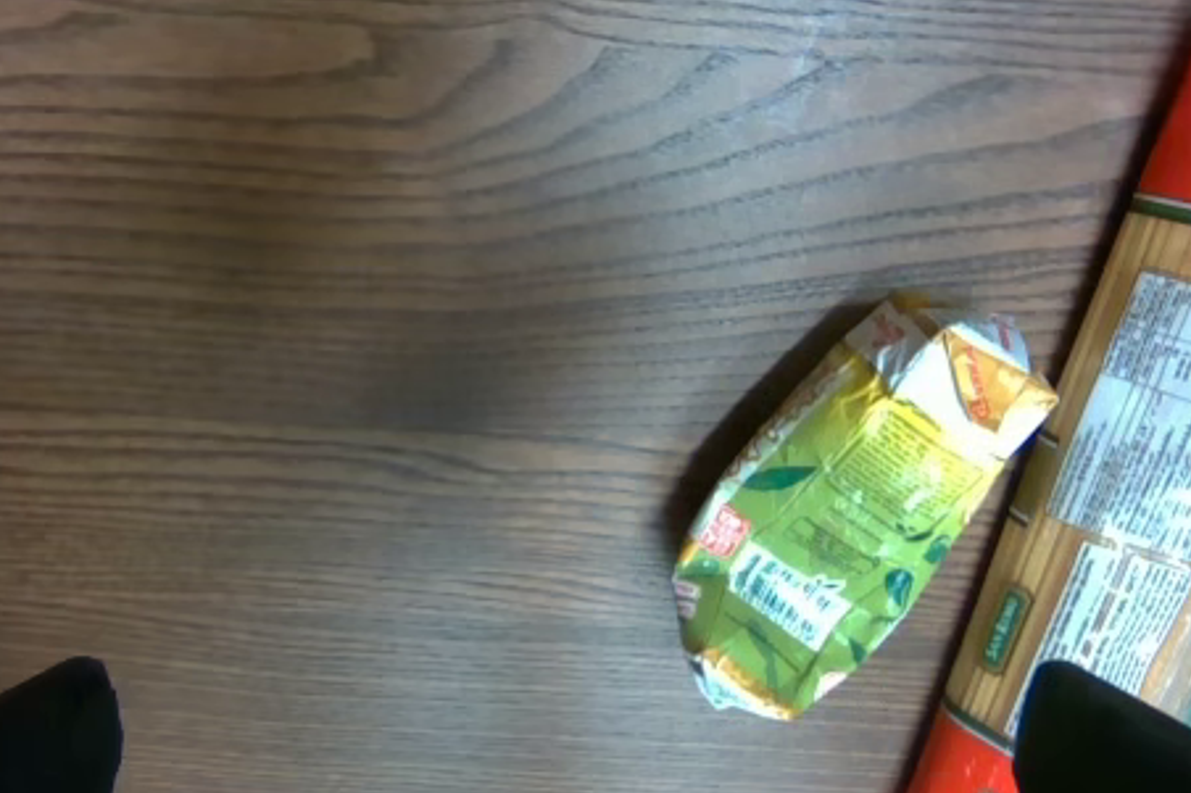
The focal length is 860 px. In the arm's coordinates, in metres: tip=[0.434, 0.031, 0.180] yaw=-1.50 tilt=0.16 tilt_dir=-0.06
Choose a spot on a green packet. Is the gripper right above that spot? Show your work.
Green packet: at (841, 507)
Going straight down, the gripper lands at: (541, 335)
Gap right in the picture ≈ 0.087 m
Gap up in the picture ≈ -0.040 m
Picture right, in the arm's axes = (cos(yaw), sin(yaw)) = (cos(-1.50), sin(-1.50)) = (0.071, -0.997)
Picture up, in the arm's axes = (-sin(yaw), cos(yaw)) = (0.997, 0.071)
Move = gap right × picture right + gap up × picture up = 0.087 × (0.071, -0.997) + (-0.040) × (0.997, 0.071) = (-0.034, -0.090) m
Target = tip + move = (0.434, 0.031) + (-0.034, -0.090) = (0.400, -0.059) m
Length of the move = √((-0.034)² + (-0.090)²) = 0.096 m
Lined up (within 0.02 m)? 0.096 ≥ 0.02, so no
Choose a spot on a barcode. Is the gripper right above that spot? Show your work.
Barcode: at (799, 601)
Going straight down, the gripper lands at: (541, 335)
Gap right in the picture ≈ 0.080 m
Gap up in the picture ≈ -0.074 m
Picture right, in the arm's axes = (cos(yaw), sin(yaw)) = (cos(-1.50), sin(-1.50)) = (0.071, -0.997)
Picture up, in the arm's axes = (-sin(yaw), cos(yaw)) = (0.997, 0.071)
Move = gap right × picture right + gap up × picture up = 0.080 × (0.071, -0.997) + (-0.074) × (0.997, 0.071) = (-0.068, -0.085) m
Target = tip + move = (0.434, 0.031) + (-0.068, -0.085) = (0.366, -0.054) m
Length of the move = √((-0.068)² + (-0.085)²) = 0.109 m
Lined up (within 0.02 m)? 0.109 ≥ 0.02, so no
